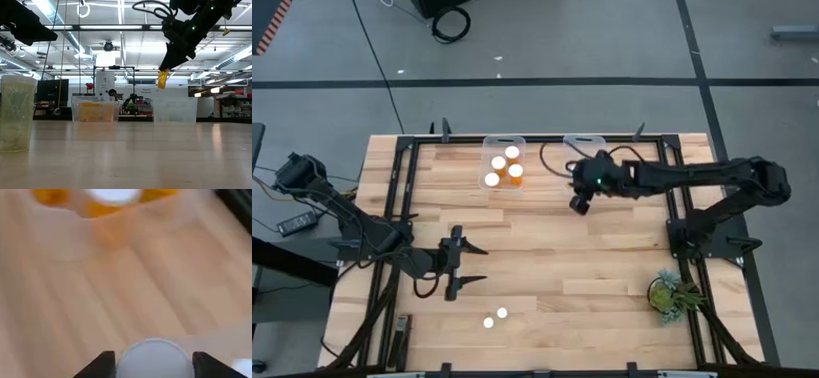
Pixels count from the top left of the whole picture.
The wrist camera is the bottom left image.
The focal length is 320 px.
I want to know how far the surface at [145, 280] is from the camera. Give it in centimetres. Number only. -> 31
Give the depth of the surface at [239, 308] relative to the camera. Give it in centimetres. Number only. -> 31
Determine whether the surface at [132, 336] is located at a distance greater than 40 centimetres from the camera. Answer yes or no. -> no
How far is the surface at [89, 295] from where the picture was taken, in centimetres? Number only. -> 30
